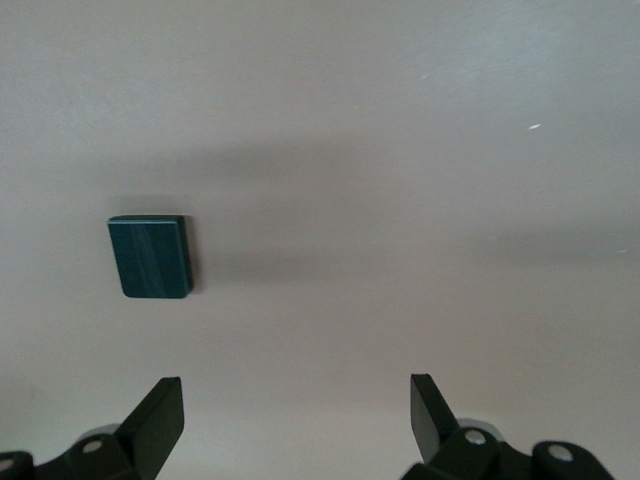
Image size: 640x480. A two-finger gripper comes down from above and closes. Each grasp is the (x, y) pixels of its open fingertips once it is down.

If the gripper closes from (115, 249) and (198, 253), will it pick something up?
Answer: Yes

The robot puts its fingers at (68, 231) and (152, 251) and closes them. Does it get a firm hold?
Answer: No

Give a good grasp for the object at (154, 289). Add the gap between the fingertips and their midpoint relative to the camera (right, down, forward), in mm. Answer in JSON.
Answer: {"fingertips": [[108, 211], [196, 235]], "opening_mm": 90, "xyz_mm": [-163, -17, 370]}

